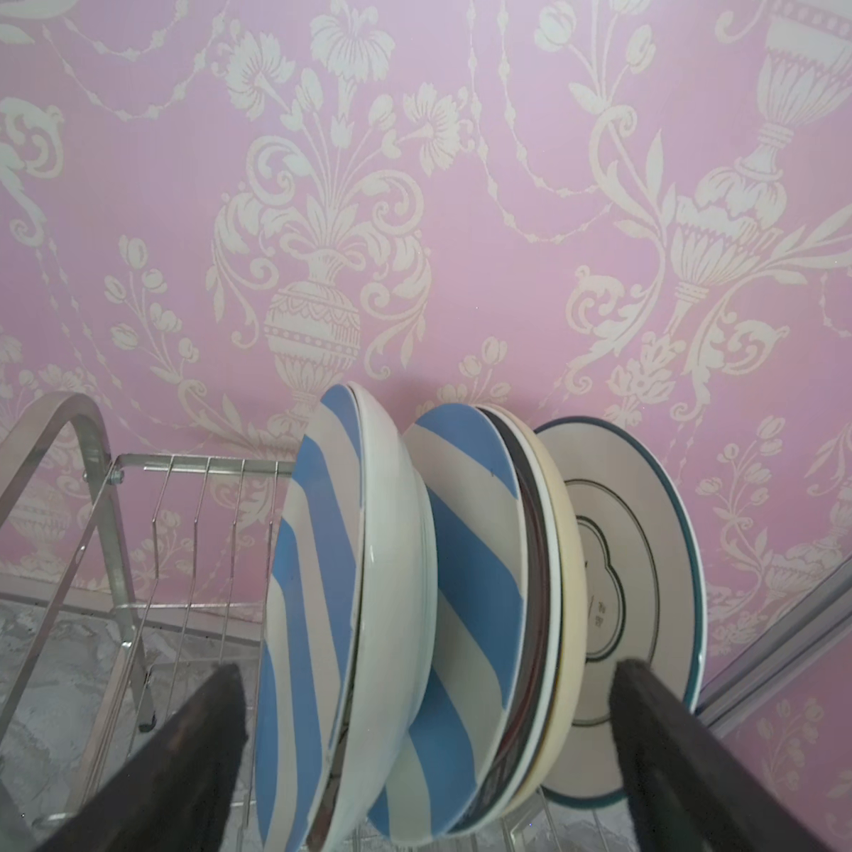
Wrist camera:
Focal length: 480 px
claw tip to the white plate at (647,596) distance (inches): 8
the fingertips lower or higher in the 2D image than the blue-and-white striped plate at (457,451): lower
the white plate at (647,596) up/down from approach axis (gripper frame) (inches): down: 4
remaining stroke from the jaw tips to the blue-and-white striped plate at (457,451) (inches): 6
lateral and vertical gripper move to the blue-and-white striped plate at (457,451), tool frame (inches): right: 1 / down: 2
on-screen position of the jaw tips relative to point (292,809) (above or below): above
